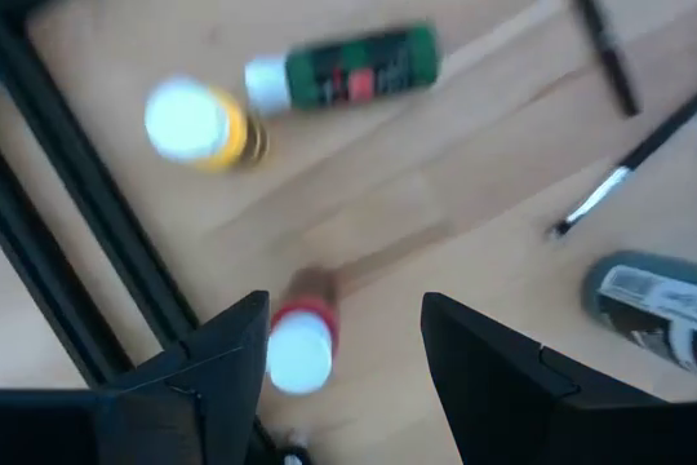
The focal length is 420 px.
how far is the green bottle at (347, 70) in front of gripper along the direction its pointing
Report lengths in cm. Round it. Answer in a sentence. Answer: Only counting the approach direction, the green bottle at (347, 70) is forward of the fingertip plane by 13 centimeters.
How far are you from the white cap? Measure from the fingertips. Report lengths in cm. Round it. Answer in a sentence. Answer: From the end effector fingertips to the white cap it is 6 centimeters.
find the forward offset of the black frame rail from the fingertips along the gripper's axis
Report lengths in cm. Round it. Answer in a sentence. Answer: Moving straight along its axis, the tool tip reaches the level of the black frame rail after 14 centimeters.
Relative move from jaws to the yellow bottle at (195, 124)? Report lengths in cm. Round it. Answer in a sentence. Answer: The TCP reaches the yellow bottle at (195, 124) after a tool-frame translation of 5 centimeters left, 4 centimeters up and 7 centimeters forward.
Say whether the arm needs to shift left or right to align with the green bottle at (347, 70). Answer in a sentence. Answer: Compared with the jaws, the green bottle at (347, 70) is off to the right.
Wrist camera view: which way, up or down, to aim the gripper at the green bottle at (347, 70)? Answer in a sentence. Answer: To face the green bottle at (347, 70) head-on, the arm should shift in its camera frame up.
Which direction, left or right, aligns the end effector with the black frame rail? Answer in a sentence. Answer: With the gripper as reference, the black frame rail sits to the left.
